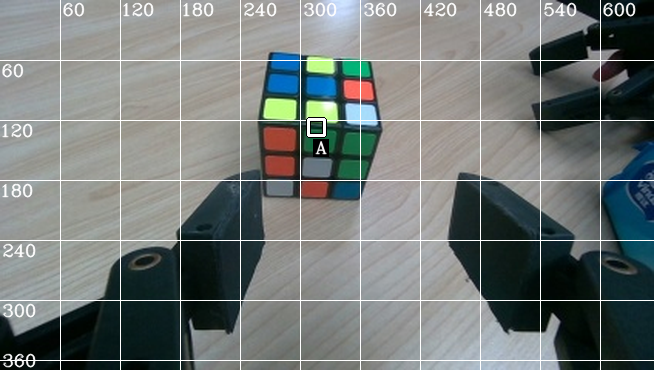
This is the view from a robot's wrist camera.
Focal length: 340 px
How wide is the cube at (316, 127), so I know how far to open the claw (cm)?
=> 5.4 cm.
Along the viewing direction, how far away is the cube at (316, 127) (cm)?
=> 14.9 cm.
